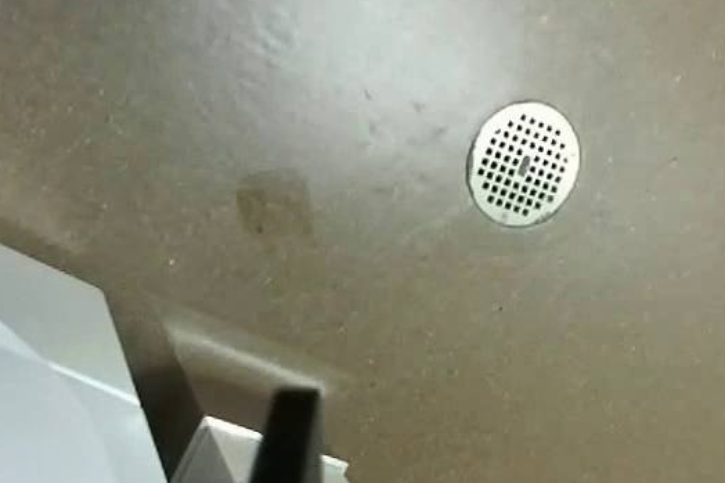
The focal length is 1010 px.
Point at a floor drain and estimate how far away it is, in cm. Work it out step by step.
Location: (522, 163)
Edge pixels: (495, 220), (552, 107)
Span in pixels = √((552 - 495)² + (220 - 107)²) = 127 px
Actual span ≈ 13.7 cm
Depth = focal length · actual span / span in pixels = 1010 · 13.7 / 127 = 109.0 cm
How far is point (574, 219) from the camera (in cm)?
115.0
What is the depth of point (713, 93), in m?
1.165
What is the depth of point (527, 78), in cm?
107.6
